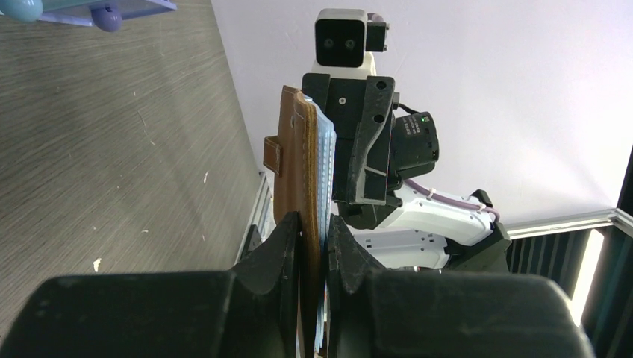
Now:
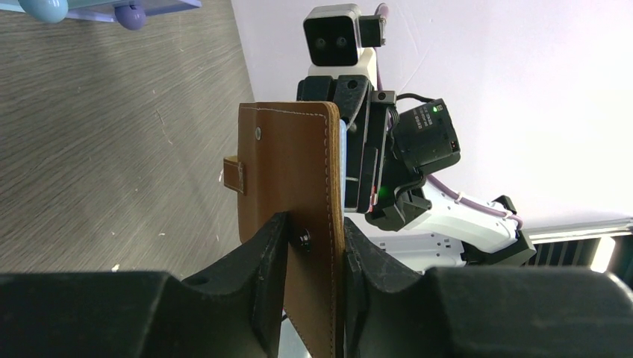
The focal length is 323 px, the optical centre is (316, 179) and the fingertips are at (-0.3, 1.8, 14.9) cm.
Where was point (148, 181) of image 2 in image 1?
[129, 179]
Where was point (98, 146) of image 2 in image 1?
[78, 143]
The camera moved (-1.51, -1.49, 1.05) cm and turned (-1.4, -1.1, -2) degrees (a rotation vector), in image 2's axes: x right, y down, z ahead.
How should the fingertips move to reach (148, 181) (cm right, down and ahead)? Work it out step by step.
Same point in image 1: (129, 179)
Lens distortion: small
With the camera's turn undone = (129, 179) rotated by (1.4, 1.1, 2) degrees = (137, 165)
Shift in y = 165 − 181 = -16 px
Pixels from centre = 165 − 179 = -14 px
Depth = (focal length × move down − pixels from centre × move ahead) ÷ shift = (323 × (-1.49) − (-14) × 1.05) ÷ (-16) = (-481.27 − (-14.7)) ÷ (-16) = -466.57 ÷ (-16) = 29.2 cm
Right of the camera ≈ -15.4 cm
Down from the camera ≈ 0.2 cm
From the fingertips = (right, down, depth) − fingertips = (-15.4, 0.2, 29.2) − (-0.3, 1.8, 14.9) = (-15.1, -1.6, 14.3) cm
Is that point where the fingertips would close? no
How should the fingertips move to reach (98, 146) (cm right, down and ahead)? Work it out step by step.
Same point in image 1: (78, 143)
Lens distortion: small
With the camera's turn undone = (78, 143) rotated by (1.4, 1.1, 2) degrees = (88, 127)
Shift in y = 127 − 146 = -19 px
Pixels from centre = 127 − 179 = -52 px
Depth = (focal length × move down − pixels from centre × move ahead) ÷ shift = (323 × (-1.49) − (-52) × 1.05) ÷ (-19) = (-481.27 − (-54.6)) ÷ (-19) = -426.67 ÷ (-19) = 22.5 cm
Right of the camera ≈ -15.4 cm
Down from the camera ≈ -2.3 cm
From the fingertips = (right, down, depth) − fingertips = (-15.4, -2.3, 22.5) − (-0.3, 1.8, 14.9) = (-15.1, -4.1, 7.6) cm
Is that point where the fingertips would close? no
